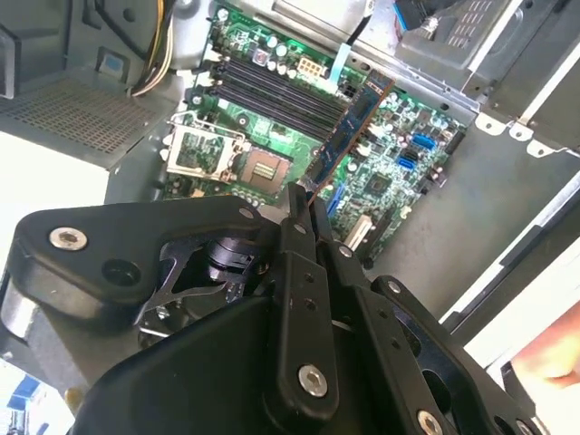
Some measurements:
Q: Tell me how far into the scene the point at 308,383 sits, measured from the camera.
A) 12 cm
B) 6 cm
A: B
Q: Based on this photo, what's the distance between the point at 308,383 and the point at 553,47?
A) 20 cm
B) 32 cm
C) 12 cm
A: B
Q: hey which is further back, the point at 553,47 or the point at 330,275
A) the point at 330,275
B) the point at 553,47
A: B
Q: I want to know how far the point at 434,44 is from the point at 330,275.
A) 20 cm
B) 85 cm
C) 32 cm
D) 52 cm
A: A
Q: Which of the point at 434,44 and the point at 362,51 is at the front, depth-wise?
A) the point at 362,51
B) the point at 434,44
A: B
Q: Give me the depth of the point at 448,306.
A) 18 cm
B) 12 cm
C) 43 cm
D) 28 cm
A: D
